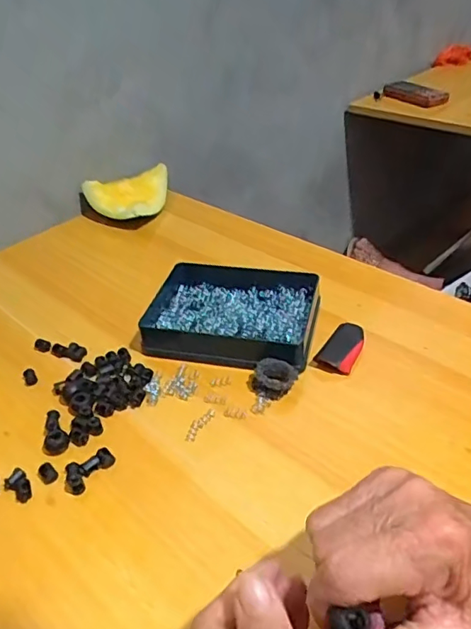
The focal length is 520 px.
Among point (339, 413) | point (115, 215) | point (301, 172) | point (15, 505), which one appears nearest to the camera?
point (15, 505)

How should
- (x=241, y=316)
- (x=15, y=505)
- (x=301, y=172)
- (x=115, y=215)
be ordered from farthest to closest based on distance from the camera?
(x=301, y=172) > (x=115, y=215) > (x=241, y=316) > (x=15, y=505)

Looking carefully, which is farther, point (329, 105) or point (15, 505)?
point (329, 105)

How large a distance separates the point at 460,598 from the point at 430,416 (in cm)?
18.5

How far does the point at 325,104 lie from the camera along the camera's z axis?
103.3 cm

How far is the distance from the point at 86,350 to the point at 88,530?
0.575ft

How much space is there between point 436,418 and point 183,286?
0.881ft

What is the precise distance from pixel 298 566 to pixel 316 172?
0.96 metres

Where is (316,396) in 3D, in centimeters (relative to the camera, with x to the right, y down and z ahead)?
(6.5, 6.6, 42.1)

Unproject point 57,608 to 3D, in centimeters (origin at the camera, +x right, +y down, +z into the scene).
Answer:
(-10.2, 16.8, 29.8)

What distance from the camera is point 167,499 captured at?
351mm

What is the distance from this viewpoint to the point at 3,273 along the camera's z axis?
1.958ft

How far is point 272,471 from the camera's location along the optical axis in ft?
1.19

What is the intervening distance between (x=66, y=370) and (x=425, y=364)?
0.30m

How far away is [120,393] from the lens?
42.3 cm

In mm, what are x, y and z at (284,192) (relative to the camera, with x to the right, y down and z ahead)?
(106, -264, 1135)

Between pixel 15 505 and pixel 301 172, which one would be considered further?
pixel 301 172

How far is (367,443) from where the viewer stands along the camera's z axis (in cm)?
37.8

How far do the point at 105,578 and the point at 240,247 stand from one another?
15.49 inches

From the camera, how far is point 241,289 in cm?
51.7

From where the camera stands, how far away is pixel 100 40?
2.283 feet

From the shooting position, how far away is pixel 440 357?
441 mm
